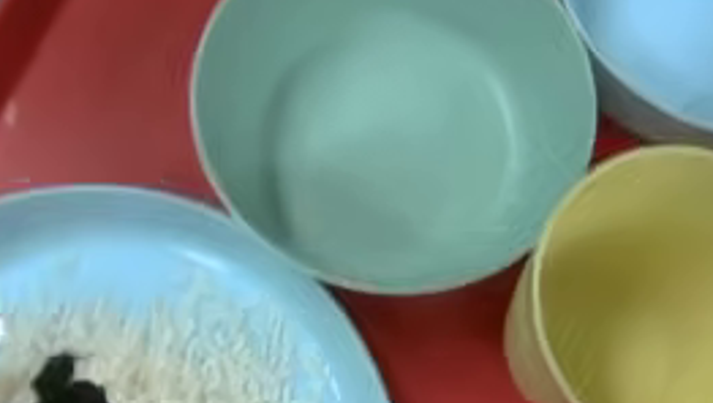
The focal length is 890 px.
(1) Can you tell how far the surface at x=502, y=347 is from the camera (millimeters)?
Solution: 285
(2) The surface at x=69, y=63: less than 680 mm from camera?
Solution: yes
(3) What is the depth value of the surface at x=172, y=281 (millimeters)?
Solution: 281
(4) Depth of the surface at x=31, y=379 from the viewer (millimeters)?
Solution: 268
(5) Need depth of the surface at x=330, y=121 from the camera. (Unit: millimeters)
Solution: 302
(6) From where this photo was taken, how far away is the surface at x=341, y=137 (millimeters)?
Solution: 301
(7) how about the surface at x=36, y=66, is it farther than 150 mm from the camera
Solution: yes
